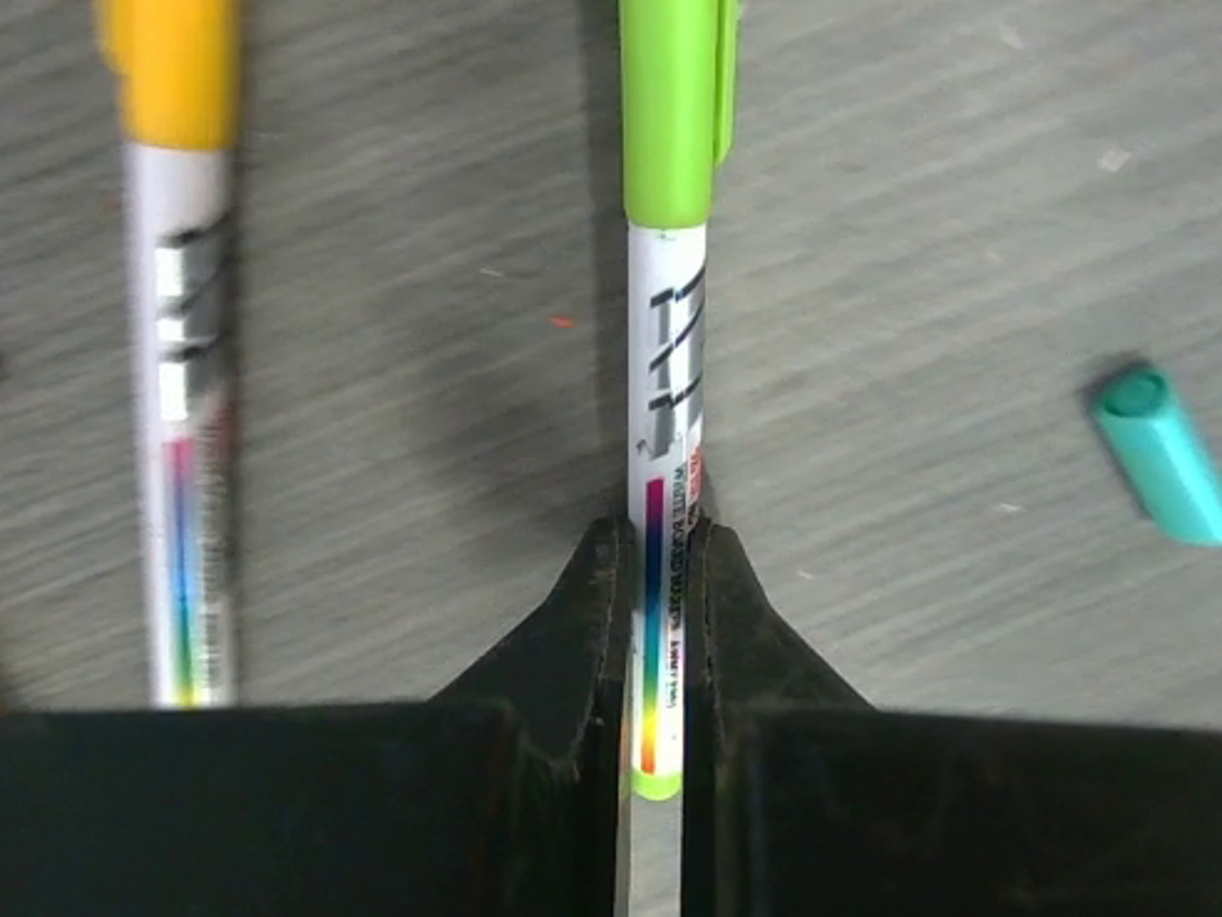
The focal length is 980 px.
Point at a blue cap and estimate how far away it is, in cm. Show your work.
Position in the image: (1148, 428)
Edge pixels: (1131, 482), (1203, 443)
Apparent size = √((1203 - 1131)² + (482 - 443)²) = 82 px
Physical size ≈ 1.2 cm
Depth = focal length × physical size / apparent size = 980 × 1.2 / 82 = 14.3 cm
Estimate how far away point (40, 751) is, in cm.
3.3
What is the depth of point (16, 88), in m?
0.111
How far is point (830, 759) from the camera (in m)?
0.034
